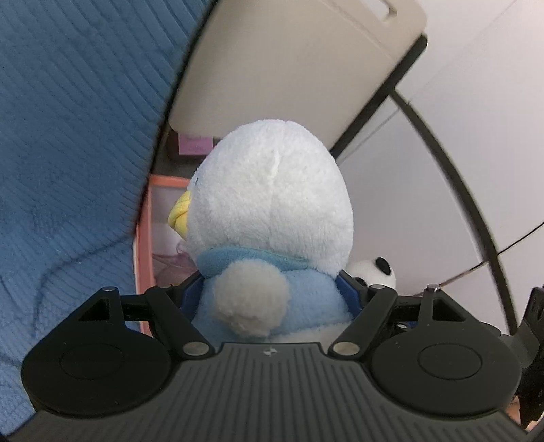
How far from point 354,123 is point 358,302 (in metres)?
0.394

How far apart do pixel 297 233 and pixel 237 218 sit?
0.028 m

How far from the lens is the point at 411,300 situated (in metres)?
0.090

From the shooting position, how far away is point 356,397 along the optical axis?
1.73 inches

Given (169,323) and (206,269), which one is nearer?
(169,323)

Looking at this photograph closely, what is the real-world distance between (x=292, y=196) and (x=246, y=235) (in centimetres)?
2.7

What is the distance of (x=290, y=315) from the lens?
104 mm

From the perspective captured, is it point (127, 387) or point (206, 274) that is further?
point (206, 274)

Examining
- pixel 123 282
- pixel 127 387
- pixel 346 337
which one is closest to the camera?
pixel 127 387

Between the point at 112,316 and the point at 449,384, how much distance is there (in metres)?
0.103

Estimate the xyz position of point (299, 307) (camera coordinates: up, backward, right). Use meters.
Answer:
(-0.037, -0.107, 0.011)

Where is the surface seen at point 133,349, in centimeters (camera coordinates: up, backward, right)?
(-3.5, -5.6, -3.9)

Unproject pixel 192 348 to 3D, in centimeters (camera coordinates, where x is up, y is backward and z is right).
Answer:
(-3.5, -6.2, -2.3)

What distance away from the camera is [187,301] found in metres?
0.108

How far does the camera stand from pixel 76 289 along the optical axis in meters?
0.276

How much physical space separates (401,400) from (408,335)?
1.01 inches

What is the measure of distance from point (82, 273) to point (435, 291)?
0.409 meters

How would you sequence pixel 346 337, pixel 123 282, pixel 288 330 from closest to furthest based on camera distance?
pixel 346 337
pixel 288 330
pixel 123 282

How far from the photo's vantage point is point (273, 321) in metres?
0.099

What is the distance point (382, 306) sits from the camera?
8.6cm

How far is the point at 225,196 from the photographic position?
0.116 metres

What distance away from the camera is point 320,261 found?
0.121 m
